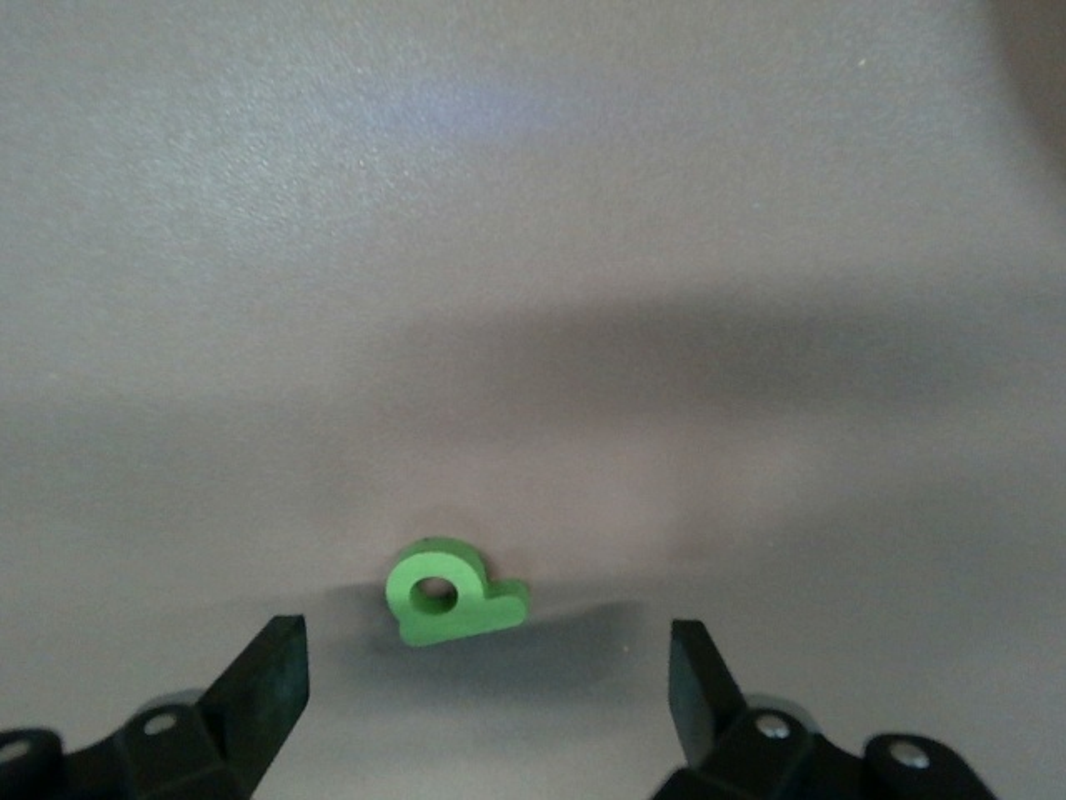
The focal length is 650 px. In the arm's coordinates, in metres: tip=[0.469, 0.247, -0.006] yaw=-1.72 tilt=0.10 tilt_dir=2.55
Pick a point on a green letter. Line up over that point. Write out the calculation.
Green letter: pixel (445, 592)
Going straight down, the gripper lands at: (495, 631)
Error right in the image ≈ -0.013 m
Error up in the image ≈ 0.011 m
Image right, in the arm's axes = (cos(yaw), sin(yaw)) = (cos(-1.72), sin(-1.72)) = (-0.149, -0.989)
Image up, in the arm's axes = (-sin(yaw), cos(yaw)) = (0.989, -0.149)
Move = error right × image right + error up × image up = -0.013 × (-0.149, -0.989) + 0.011 × (0.989, -0.149) = (0.013, 0.011) m
Goal = tip + move = (0.469, 0.247) + (0.013, 0.011) = (0.482, 0.258) m
Distance to move = √(0.013² + 0.011²) = 0.017 m
Lined up already (within 0.02 m)? 0.017 < 0.02, so yes
